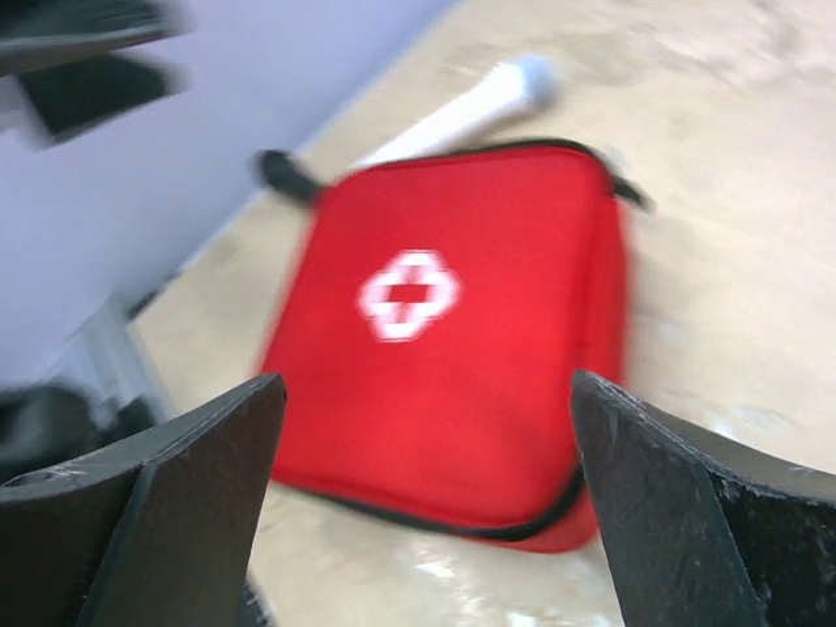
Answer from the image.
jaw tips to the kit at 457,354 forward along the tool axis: 9.3 cm
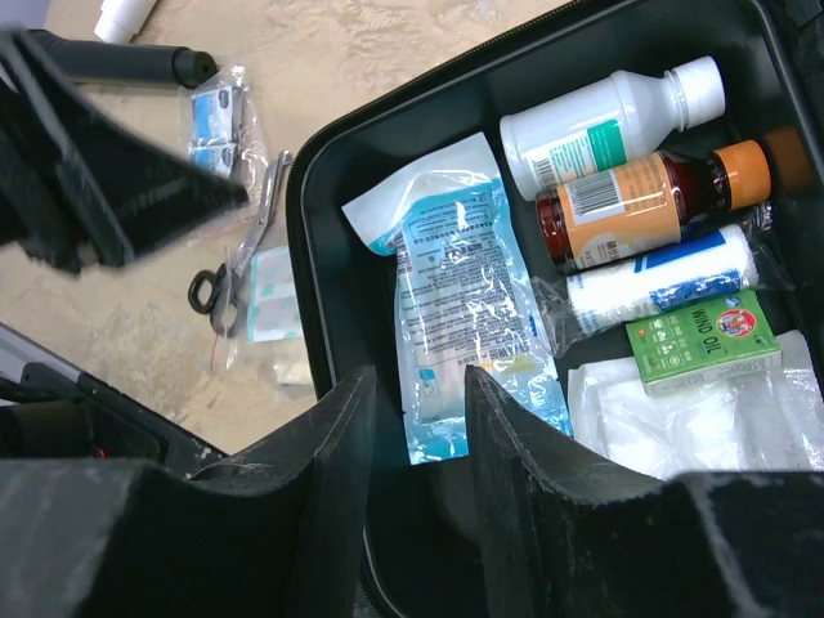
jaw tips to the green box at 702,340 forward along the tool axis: 5.6 cm
